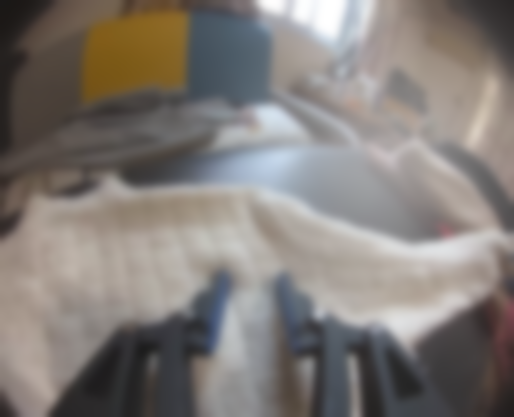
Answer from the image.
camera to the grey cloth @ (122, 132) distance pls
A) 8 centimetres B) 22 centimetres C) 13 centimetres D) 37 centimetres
D) 37 centimetres
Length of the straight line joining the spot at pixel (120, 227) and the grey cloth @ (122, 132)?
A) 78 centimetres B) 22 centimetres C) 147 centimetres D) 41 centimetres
D) 41 centimetres
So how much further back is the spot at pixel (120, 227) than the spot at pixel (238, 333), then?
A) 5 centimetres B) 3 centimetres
B) 3 centimetres
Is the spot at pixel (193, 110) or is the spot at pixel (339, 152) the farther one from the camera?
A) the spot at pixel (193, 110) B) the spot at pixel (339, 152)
A) the spot at pixel (193, 110)
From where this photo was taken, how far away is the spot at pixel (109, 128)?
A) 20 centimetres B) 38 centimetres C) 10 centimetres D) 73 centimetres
B) 38 centimetres
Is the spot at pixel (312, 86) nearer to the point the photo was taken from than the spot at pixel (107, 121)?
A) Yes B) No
B) No
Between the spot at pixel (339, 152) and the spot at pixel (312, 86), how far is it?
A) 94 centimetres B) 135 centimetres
A) 94 centimetres
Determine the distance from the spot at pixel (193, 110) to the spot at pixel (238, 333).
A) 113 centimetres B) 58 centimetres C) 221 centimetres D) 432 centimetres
B) 58 centimetres
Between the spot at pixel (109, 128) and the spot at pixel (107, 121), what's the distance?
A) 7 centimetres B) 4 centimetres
B) 4 centimetres
